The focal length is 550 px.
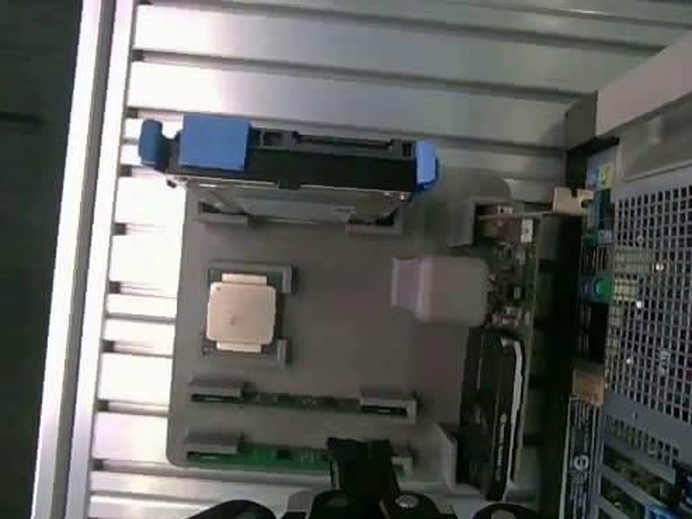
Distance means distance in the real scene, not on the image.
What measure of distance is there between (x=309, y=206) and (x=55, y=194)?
1.11 meters

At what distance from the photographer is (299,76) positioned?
1.251ft

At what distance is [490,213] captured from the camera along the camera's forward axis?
33.3cm

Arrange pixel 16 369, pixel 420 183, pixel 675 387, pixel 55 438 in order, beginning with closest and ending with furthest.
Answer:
pixel 420 183 → pixel 675 387 → pixel 55 438 → pixel 16 369

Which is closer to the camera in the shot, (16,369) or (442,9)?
(442,9)

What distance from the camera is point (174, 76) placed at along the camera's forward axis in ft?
1.23

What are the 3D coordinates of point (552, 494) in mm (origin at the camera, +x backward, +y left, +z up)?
(-369, -137, -156)

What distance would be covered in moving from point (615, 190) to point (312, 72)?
211mm

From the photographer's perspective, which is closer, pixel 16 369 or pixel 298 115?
pixel 298 115

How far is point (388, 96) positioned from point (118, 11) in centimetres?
19.5

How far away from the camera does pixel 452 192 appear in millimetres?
376

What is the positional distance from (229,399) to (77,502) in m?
0.13

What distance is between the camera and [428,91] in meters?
0.38

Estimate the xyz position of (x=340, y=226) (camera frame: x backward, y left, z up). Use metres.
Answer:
(-0.370, 0.004, 0.022)

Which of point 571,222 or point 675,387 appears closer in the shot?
point 675,387

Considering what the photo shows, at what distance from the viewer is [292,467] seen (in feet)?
1.13

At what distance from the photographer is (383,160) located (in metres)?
0.22

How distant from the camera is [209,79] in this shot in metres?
0.38

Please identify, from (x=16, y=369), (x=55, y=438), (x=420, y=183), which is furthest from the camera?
(x=16, y=369)

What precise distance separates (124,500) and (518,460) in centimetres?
25.8

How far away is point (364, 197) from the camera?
0.23 meters

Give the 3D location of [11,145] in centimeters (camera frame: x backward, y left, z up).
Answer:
(-119.2, 73.9, 25.3)

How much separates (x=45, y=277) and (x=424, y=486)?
108.4 centimetres
